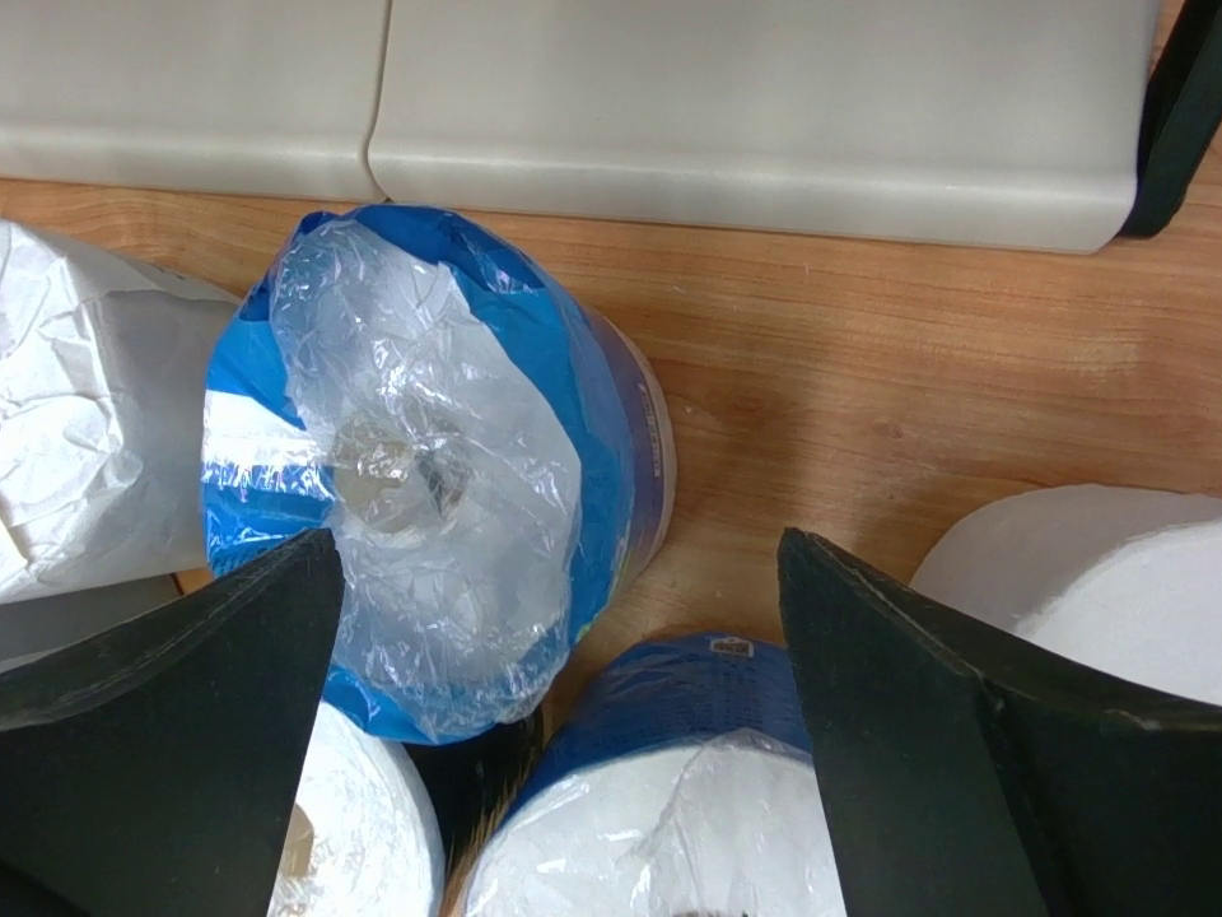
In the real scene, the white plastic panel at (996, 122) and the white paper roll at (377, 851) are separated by 25.3 centimeters, point to point.
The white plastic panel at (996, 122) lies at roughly 22.9 centimeters from the camera.
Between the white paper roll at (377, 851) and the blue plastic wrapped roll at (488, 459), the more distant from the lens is the white paper roll.
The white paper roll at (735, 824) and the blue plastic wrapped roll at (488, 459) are 9.4 centimeters apart.
